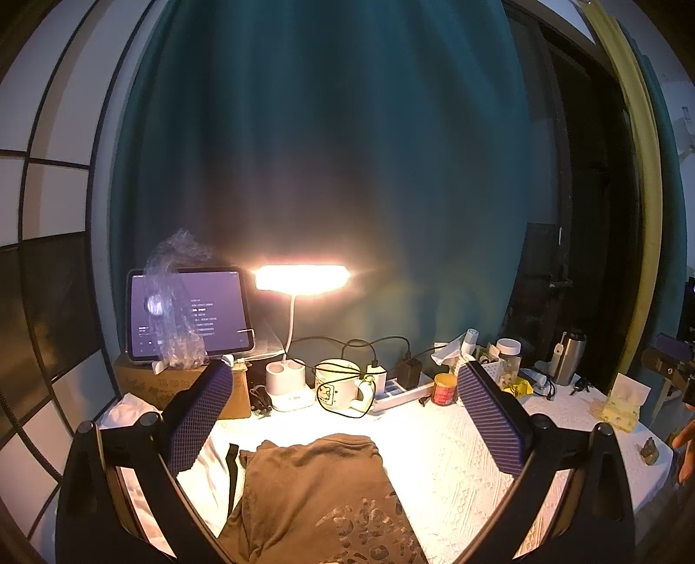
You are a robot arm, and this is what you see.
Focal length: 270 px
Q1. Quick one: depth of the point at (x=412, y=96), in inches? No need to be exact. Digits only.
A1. 16

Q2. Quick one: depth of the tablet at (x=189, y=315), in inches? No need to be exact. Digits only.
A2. 16

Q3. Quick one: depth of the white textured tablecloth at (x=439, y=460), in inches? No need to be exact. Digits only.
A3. 15

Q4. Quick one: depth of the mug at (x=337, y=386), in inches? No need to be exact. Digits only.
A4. 21

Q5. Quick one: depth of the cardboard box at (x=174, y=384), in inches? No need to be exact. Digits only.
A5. 15

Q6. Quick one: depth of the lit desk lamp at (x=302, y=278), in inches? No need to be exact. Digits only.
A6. 16

